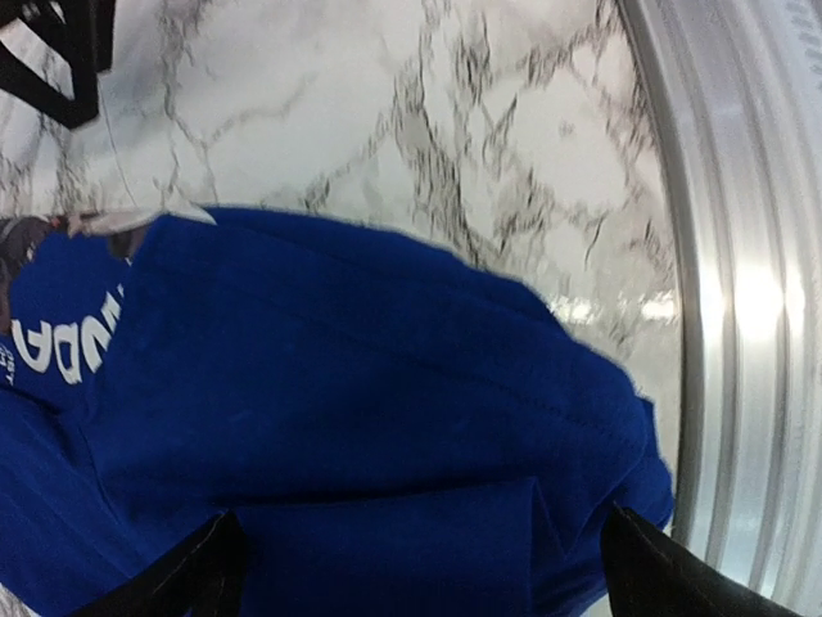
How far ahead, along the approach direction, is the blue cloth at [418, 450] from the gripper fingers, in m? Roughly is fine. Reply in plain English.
The approach depth from the fingertips to the blue cloth at [418, 450] is about 0.02 metres.
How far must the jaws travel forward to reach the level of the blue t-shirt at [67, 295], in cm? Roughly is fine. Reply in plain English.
Counting only the direction the gripper points, the blue t-shirt at [67, 295] is ahead of the jaw tips by 7 centimetres.
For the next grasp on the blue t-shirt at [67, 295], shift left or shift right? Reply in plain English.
Relative to the end effector, the blue t-shirt at [67, 295] falls on the left.
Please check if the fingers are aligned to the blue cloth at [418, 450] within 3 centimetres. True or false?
True
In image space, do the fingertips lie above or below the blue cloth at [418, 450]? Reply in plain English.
In the photo, the fingertips are below the blue cloth at [418, 450].
